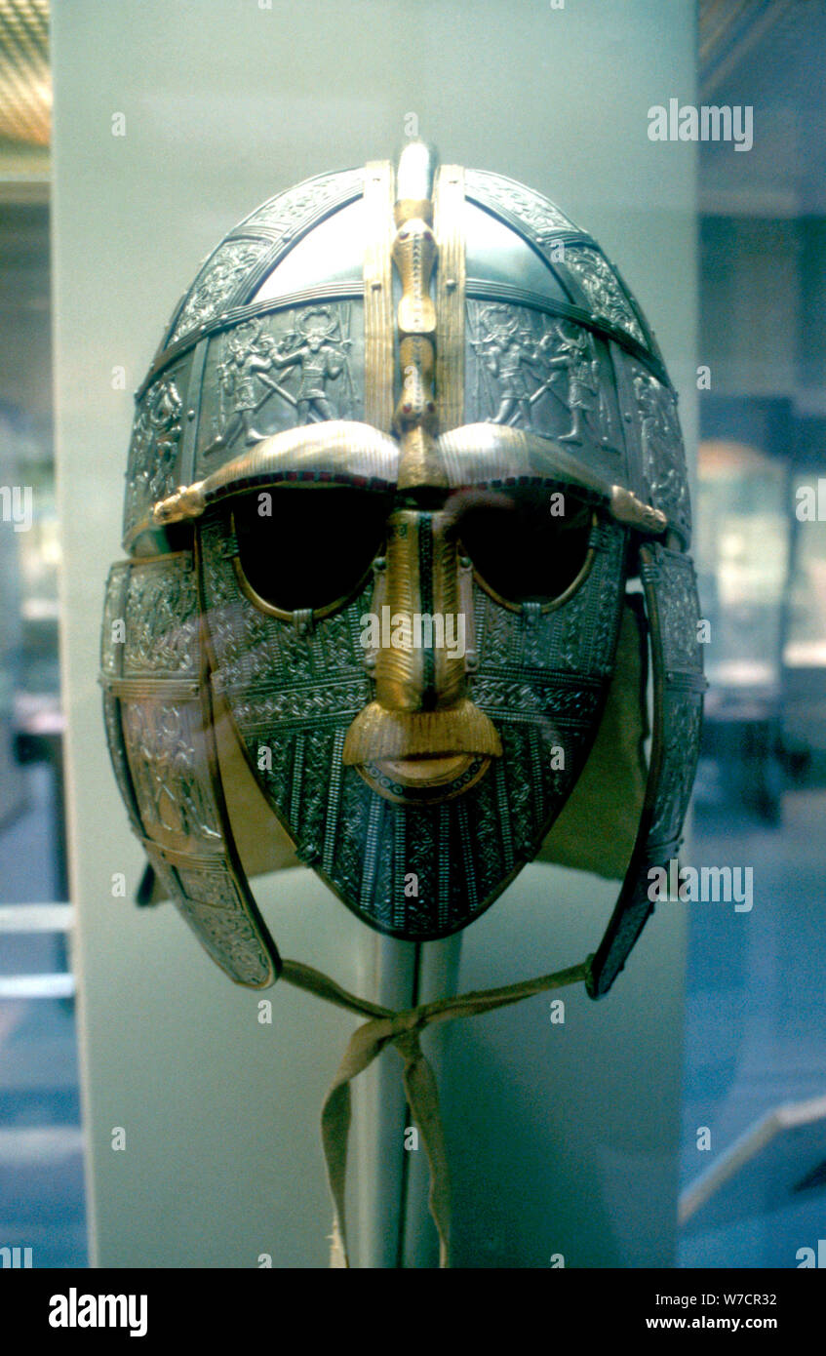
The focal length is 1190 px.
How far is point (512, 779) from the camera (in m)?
0.45
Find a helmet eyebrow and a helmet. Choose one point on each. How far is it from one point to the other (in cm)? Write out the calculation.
Helmet eyebrow: at (294, 465), depth ~ 42.4 cm
Helmet: at (400, 569), depth ~ 42.9 cm
Offset in the image plane ~ 5.2 cm
Depth offset = 42.9 - 42.4 = 0.5 cm
Total distance = sqrt(offset in the image plane**2 + depth offset**2) = sqrt(5.2**2 + 0.5**2) = 5.2 cm
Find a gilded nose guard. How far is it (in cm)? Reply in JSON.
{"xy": [419, 671], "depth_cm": 42.6}
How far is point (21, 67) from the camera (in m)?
0.57
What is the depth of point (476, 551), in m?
0.44
